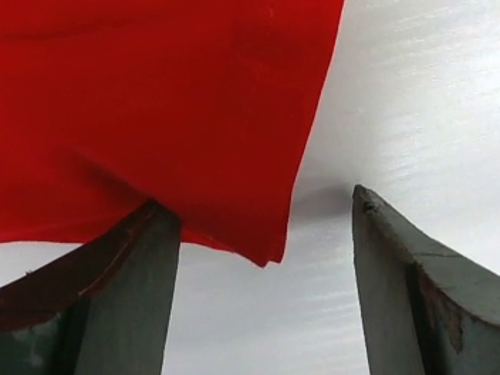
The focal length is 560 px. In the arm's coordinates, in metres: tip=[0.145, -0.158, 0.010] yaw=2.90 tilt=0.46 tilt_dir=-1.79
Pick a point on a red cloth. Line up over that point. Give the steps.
Red cloth: at (71, 7)
Where the gripper would land: (263, 204)
Gap right in the image ≈ -0.042 m
Gap up in the image ≈ 0.054 m
Image right, in the arm's axes = (cos(yaw), sin(yaw)) = (cos(2.90), sin(2.90)) = (-0.971, 0.239)
Image up, in the arm's axes = (-sin(yaw), cos(yaw)) = (-0.239, -0.971)
Move = gap right · image right + gap up · image up = -0.042 · (-0.971, 0.239) + 0.054 · (-0.239, -0.971) = (0.028, -0.062) m
Goal = tip + move = (0.145, -0.158) + (0.028, -0.062) = (0.173, -0.220) m
Distance to move = √(0.028² + (-0.062)²) = 0.068 m
Lined up already (within 0.02 m)? 0.068 ≥ 0.02, so no
